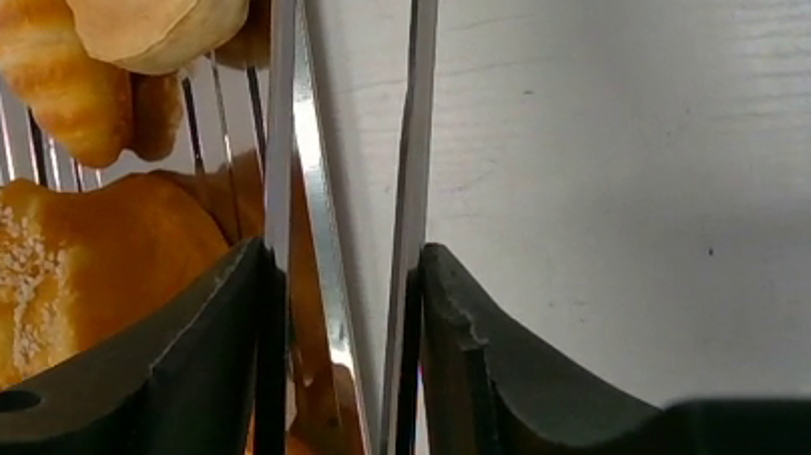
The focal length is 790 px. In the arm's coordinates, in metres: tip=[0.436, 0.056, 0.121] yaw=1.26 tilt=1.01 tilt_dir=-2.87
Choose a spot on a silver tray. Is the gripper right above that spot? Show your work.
Silver tray: at (225, 93)
Where the gripper would land: (592, 202)
Gap right in the image ≈ -0.164 m
Gap up in the image ≈ 0.029 m
Image right, in the arm's axes = (cos(yaw), sin(yaw)) = (cos(1.26), sin(1.26)) = (0.306, 0.952)
Image up, in the arm's axes = (-sin(yaw), cos(yaw)) = (-0.952, 0.306)
Move = gap right * image right + gap up * image up = -0.164 * (0.306, 0.952) + 0.029 * (-0.952, 0.306) = (-0.078, -0.147) m
Goal = tip + move = (0.436, 0.056) + (-0.078, -0.147) = (0.358, -0.091) m
Length of the move = sqrt((-0.078)^2 + (-0.147)^2) = 0.166 m
Lined up (within 0.02 m)? 0.166 >= 0.02, so no
